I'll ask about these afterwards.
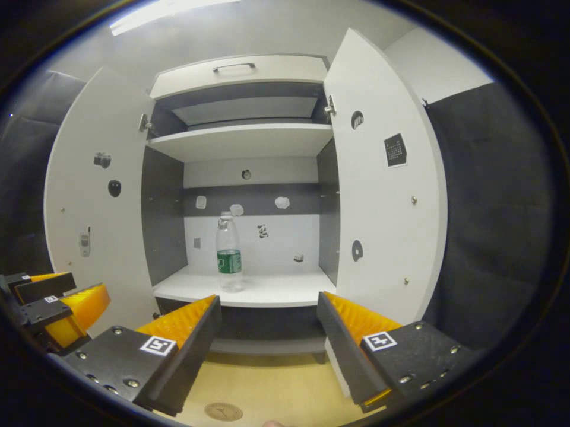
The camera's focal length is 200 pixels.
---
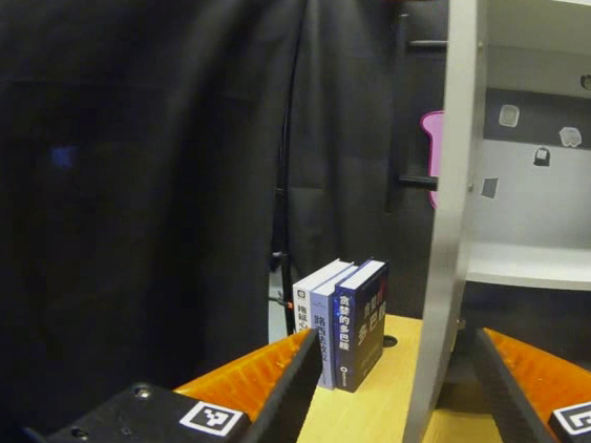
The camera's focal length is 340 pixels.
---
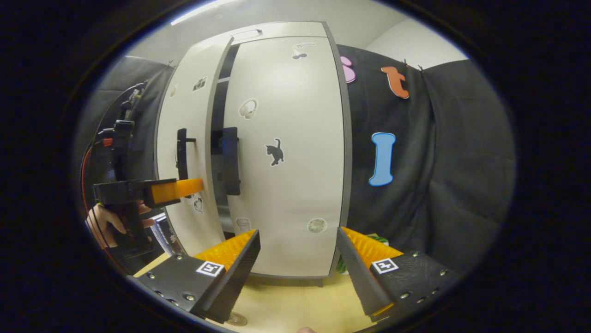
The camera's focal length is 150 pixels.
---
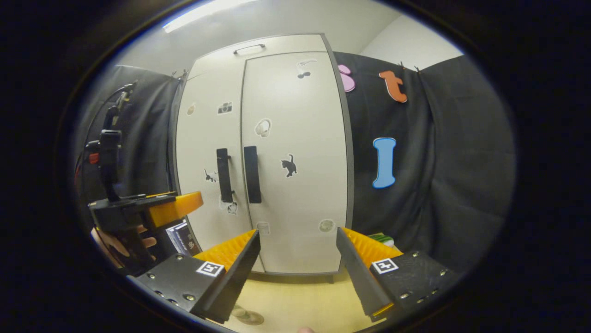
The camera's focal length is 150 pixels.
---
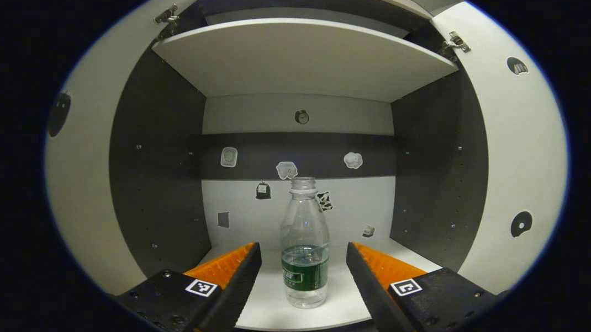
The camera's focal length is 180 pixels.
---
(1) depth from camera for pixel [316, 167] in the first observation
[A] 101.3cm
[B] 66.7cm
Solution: [B]
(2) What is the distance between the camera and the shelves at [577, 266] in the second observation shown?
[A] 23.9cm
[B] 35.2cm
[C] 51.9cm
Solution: [B]
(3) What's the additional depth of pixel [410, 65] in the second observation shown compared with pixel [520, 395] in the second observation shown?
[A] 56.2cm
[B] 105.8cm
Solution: [A]
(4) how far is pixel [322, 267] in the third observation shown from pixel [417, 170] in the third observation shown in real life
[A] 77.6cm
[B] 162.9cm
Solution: [A]
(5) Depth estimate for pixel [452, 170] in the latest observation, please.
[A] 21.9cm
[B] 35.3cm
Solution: [A]
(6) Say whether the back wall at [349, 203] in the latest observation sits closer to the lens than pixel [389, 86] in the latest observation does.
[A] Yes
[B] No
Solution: [B]
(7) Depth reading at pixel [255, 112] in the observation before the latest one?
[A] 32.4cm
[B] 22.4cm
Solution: [A]
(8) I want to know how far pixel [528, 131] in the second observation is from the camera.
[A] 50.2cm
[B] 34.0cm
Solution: [A]
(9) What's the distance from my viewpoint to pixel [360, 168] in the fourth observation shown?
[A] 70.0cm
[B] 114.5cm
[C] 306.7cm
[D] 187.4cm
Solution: [A]
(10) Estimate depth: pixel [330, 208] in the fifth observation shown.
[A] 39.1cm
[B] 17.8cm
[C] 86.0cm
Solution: [A]
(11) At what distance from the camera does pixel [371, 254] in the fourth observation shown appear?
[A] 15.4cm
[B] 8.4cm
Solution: [B]
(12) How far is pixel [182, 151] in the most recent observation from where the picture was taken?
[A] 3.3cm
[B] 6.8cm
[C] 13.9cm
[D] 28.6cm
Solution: [D]
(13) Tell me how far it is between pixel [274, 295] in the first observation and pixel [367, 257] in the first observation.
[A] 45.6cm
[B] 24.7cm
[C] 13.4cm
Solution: [B]
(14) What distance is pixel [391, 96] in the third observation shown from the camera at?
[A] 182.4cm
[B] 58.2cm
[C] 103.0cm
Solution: [B]
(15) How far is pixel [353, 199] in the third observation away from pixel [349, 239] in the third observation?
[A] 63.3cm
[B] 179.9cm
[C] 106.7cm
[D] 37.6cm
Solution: [A]
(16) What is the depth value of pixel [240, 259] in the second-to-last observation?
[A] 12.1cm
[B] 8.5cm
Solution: [B]
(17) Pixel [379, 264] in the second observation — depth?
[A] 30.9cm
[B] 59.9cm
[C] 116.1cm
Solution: [B]
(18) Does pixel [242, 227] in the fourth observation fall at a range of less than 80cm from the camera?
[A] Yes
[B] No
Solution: [A]
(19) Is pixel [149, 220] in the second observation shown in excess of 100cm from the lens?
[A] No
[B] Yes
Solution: [A]
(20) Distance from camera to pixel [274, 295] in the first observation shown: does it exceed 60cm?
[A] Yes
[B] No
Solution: [B]
